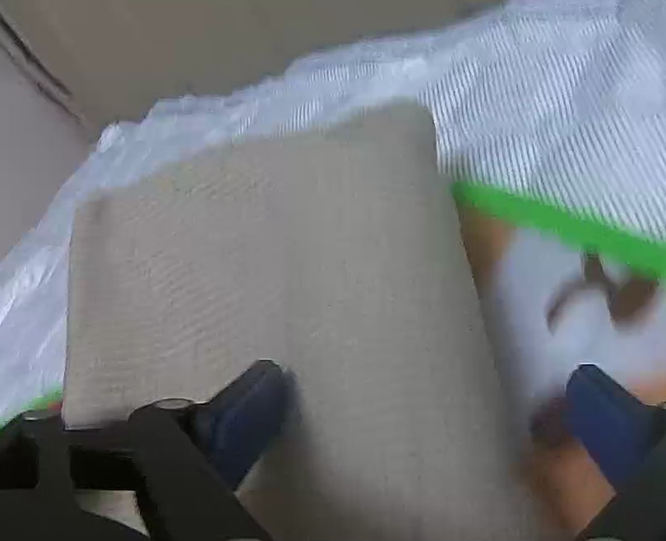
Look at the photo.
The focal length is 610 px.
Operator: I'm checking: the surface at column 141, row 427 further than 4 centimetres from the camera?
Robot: Yes.
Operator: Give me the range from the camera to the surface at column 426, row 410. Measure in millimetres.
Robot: 121 millimetres.
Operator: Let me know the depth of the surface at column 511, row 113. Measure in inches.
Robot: 10.3 inches.
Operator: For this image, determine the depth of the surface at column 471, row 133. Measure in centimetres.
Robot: 27.1 centimetres.
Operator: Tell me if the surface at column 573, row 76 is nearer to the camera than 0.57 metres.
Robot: Yes.
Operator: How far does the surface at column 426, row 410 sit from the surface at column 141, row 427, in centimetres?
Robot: 5.7 centimetres.
